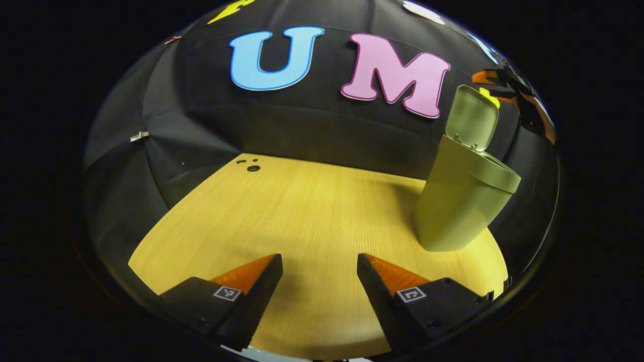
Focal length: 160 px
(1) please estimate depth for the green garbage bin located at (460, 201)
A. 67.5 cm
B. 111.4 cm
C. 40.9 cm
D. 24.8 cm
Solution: D
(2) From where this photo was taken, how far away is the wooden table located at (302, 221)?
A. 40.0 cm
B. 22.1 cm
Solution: A
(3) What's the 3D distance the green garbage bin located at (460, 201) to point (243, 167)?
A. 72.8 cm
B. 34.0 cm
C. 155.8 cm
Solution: A
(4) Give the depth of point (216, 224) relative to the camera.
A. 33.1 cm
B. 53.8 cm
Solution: A
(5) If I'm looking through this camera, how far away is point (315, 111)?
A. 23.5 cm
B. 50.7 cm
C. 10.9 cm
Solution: B
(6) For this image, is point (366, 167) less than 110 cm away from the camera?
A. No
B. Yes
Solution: B
